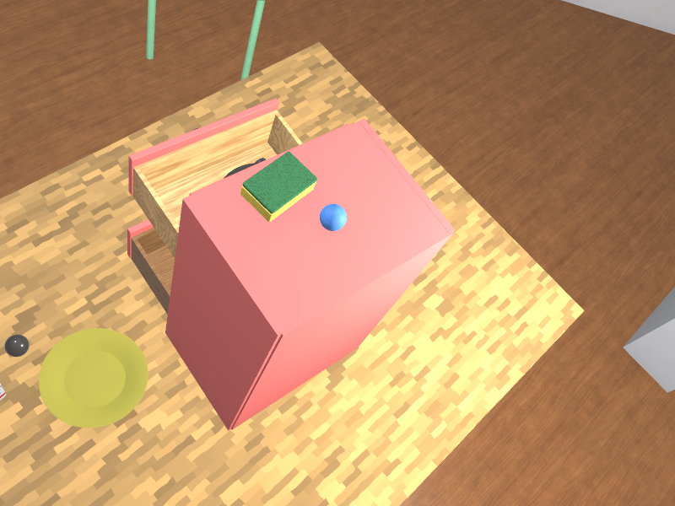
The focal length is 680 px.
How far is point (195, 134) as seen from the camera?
1.191 m

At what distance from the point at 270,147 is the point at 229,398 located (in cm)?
49.9

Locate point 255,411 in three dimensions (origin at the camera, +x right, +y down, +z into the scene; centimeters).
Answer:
(-16.3, 31.5, 133.7)

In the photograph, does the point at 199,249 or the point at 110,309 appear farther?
the point at 110,309

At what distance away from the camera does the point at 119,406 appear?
129.9 centimetres

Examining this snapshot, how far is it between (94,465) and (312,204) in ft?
2.182

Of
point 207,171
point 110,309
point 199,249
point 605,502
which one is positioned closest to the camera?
point 199,249

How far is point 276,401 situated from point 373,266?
1.726ft

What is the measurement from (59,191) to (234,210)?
69.8cm

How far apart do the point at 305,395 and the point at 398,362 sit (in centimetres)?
23.2

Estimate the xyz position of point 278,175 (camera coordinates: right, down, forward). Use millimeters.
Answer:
(-87, -113, 986)

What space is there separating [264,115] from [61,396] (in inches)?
25.90

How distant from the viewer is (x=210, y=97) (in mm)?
1722

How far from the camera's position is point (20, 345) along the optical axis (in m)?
1.275

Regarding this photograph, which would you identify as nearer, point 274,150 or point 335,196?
point 335,196

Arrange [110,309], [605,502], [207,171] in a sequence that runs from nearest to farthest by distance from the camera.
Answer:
[207,171] < [110,309] < [605,502]

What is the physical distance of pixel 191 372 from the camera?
4.510 ft

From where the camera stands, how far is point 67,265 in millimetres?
1415

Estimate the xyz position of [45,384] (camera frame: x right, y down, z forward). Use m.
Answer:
(-0.553, 0.248, 1.277)

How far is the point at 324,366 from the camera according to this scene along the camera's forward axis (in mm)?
1413

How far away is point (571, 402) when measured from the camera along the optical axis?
2.460 metres

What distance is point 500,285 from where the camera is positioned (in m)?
1.687
